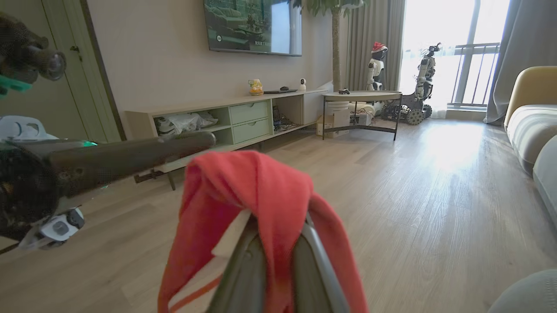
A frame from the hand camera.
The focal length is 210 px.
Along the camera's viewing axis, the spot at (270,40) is 2.20 m out.
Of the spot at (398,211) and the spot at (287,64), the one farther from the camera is the spot at (287,64).
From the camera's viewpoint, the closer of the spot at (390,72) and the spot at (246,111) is the spot at (246,111).
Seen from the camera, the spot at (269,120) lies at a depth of 1.93 m.
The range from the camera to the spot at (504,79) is 2.36 m.
